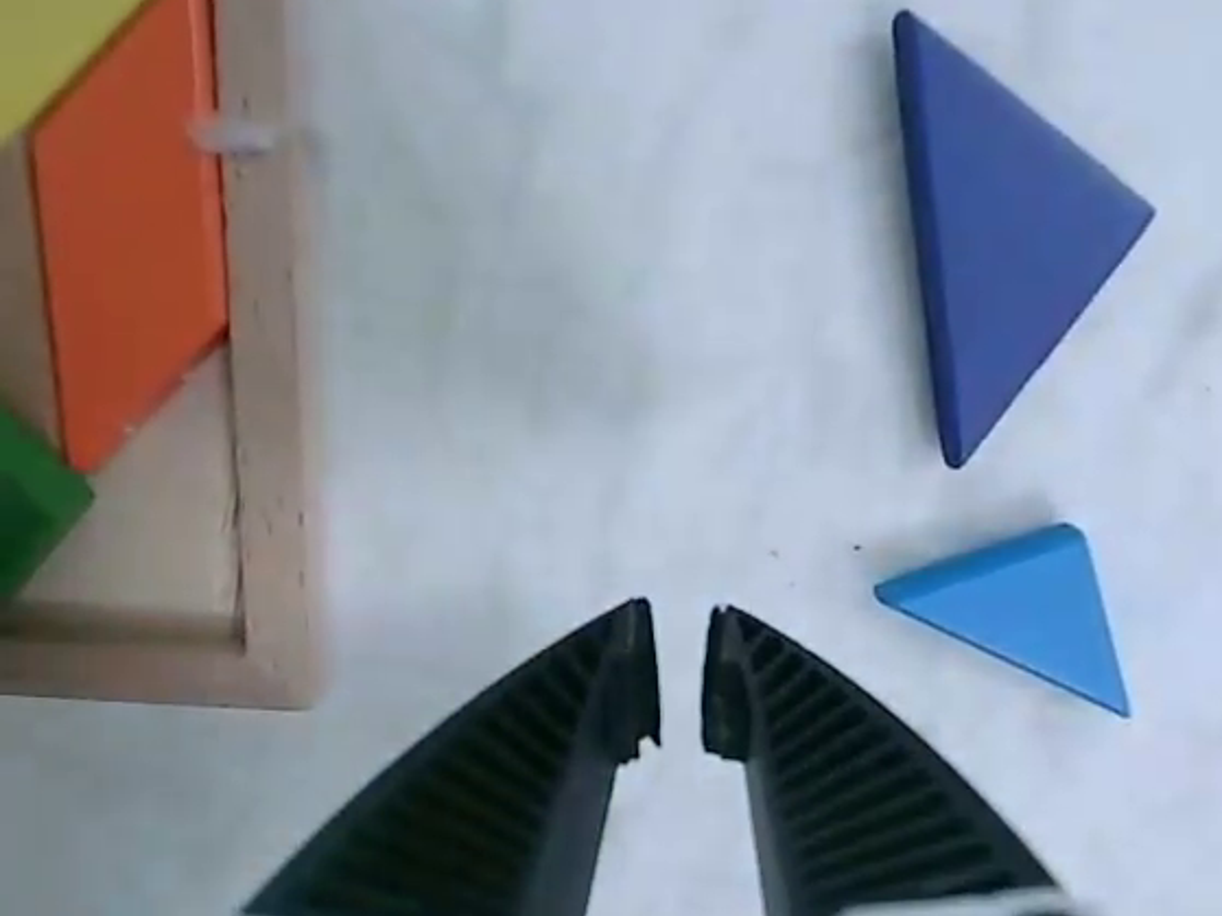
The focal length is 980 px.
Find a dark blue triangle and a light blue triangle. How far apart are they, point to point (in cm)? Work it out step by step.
Dark blue triangle: at (1006, 228), depth ≈ 14.7 cm
Light blue triangle: at (1017, 608), depth ≈ 16.0 cm
Gap in the image plane ≈ 5.8 cm
Depth gap = 16.0 - 14.7 = 1.3 cm
Total distance = √(gap in the image plane² + depth gap²) = √(5.8² + 1.3²) = 5.9 cm
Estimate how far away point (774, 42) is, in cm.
14.7
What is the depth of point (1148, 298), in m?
0.156
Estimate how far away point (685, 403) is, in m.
0.159
